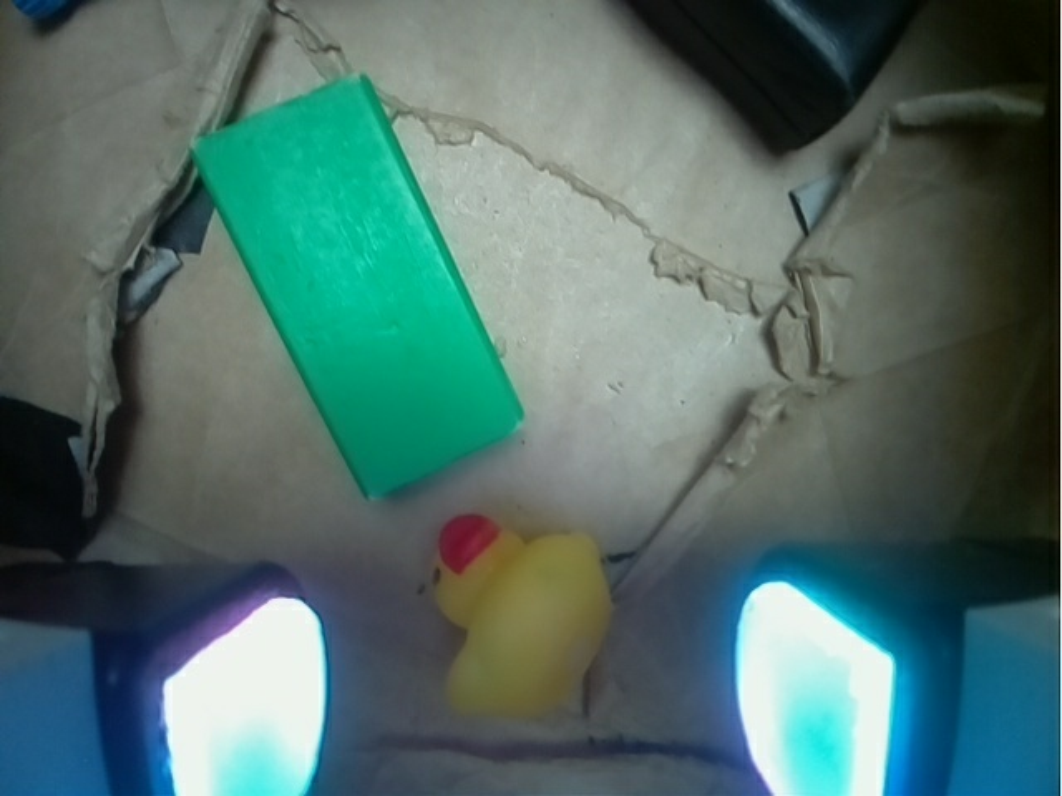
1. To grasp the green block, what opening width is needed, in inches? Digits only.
1.1
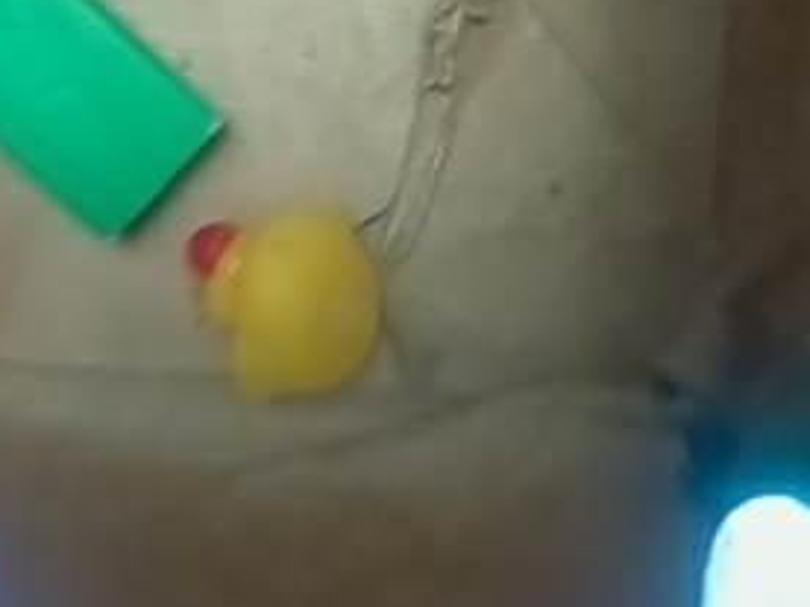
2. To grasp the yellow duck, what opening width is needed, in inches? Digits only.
1.1
